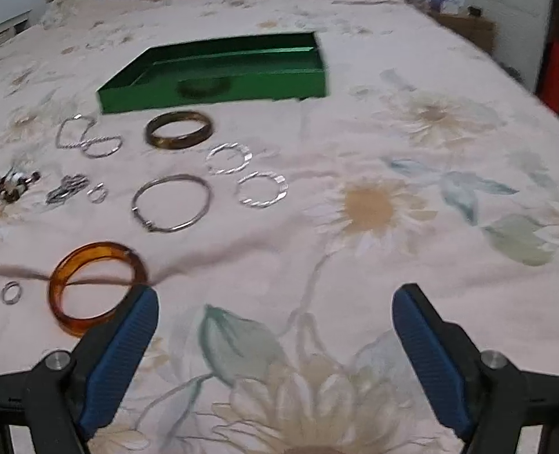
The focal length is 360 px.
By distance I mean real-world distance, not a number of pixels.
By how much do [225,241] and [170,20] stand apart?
915 mm

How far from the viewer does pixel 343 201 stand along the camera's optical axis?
0.264 m

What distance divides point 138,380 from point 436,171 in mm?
271

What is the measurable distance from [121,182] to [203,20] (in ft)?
2.411

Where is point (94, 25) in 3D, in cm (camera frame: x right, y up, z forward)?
(-68.5, 72.2, 102.5)

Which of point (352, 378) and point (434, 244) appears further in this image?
point (434, 244)

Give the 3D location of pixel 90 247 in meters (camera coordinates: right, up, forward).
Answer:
(-0.139, -0.018, 0.237)

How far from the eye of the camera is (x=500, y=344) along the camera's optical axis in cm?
17.0

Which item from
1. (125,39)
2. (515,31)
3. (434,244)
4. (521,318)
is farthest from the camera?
(515,31)

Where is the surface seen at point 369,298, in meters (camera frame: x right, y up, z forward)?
(0.053, -0.043, 0.204)

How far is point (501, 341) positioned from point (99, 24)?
1434 mm

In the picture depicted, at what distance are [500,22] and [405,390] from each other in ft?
5.888

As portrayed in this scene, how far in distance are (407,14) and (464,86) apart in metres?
0.597

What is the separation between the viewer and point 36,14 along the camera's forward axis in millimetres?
1655

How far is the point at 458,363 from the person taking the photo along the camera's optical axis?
74 millimetres

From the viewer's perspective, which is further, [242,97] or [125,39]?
[125,39]

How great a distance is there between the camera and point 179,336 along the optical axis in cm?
19.6

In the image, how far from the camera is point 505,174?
271 millimetres

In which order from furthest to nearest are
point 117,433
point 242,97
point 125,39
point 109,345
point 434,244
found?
point 125,39, point 242,97, point 434,244, point 117,433, point 109,345

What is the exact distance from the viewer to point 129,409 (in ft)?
0.531

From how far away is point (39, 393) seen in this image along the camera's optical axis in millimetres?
60

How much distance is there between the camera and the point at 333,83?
16.75 inches

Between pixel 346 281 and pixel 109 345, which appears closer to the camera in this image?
pixel 109 345
